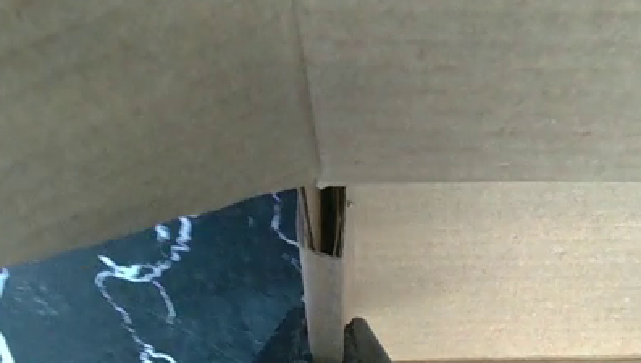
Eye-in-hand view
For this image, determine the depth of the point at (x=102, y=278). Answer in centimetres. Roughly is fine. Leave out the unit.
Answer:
19
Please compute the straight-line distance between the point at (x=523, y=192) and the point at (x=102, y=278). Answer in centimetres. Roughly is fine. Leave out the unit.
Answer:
11
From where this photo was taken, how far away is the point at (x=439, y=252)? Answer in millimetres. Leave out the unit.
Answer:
170
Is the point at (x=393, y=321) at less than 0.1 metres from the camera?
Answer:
No
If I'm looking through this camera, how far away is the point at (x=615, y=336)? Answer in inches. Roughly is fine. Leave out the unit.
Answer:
7
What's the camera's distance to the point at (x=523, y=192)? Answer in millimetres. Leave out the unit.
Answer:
160
